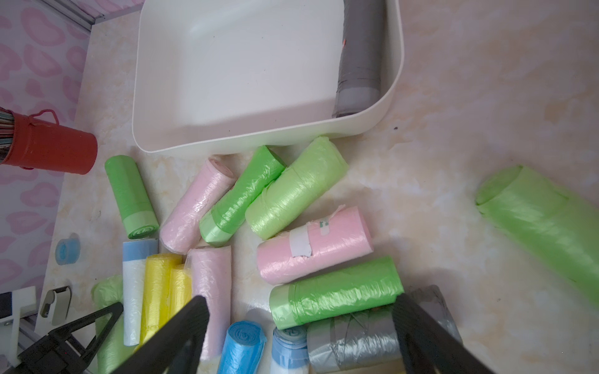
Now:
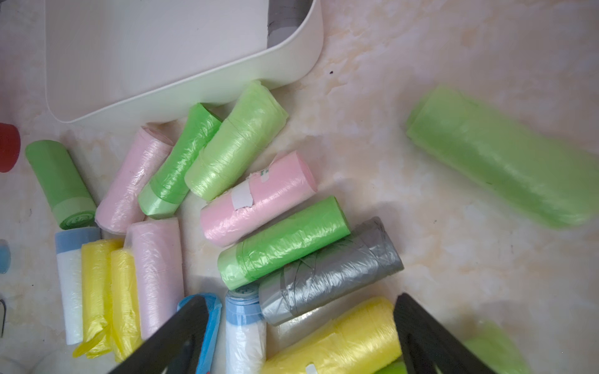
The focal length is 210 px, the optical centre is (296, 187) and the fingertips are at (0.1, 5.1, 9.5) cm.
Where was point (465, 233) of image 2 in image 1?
[534, 320]
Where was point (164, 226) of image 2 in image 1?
[220, 255]
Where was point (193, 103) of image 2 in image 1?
[258, 145]
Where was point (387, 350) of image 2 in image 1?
out of view
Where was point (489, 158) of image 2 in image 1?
[578, 258]
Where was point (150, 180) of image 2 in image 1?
[212, 209]
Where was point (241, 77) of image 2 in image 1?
[310, 132]
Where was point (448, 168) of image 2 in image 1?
[519, 246]
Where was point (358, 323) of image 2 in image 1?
out of view
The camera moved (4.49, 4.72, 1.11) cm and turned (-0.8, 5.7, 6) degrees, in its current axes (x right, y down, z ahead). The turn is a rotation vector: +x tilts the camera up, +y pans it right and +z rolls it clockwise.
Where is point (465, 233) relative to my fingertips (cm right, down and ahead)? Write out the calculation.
In image 1: (534, 320)
Lens distortion: small, but non-square pixels can throw off triangulation
Estimated depth ~ 20.7 cm
Right of the camera ~ 16.7 cm
Down from the camera ~ 4.3 cm
From the fingertips = (right, down, depth) - fingertips = (16.7, 4.3, 20.7) - (0.1, 5.1, 9.5) = (16.6, -0.8, 11.2) cm
Is that point where the fingertips would close? no
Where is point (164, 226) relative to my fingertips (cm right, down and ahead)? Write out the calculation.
In image 1: (220, 255)
Lens distortion: small
With the camera's turn undone = (220, 255) rotated by (0.8, -5.7, -6) degrees = (204, 263)
Disparity in x = 204 - 164 = 40 px
Pixels from centre = 204 - 296 = -92 px
Depth = (focal length * move right - pixels from centre * move ahead) / disparity = (210 * 4.49 - (-92) * 1.11) / 40 = (942.9 - (-102.12)) / 40 = 1045.02 / 40 = 26.1 cm
Right of the camera ~ -16.5 cm
Down from the camera ~ 4.5 cm
From the fingertips = (right, down, depth) - fingertips = (-16.5, 4.5, 26.1) - (0.1, 5.1, 9.5) = (-16.6, -0.6, 16.6) cm
Is that point where the fingertips would close? no
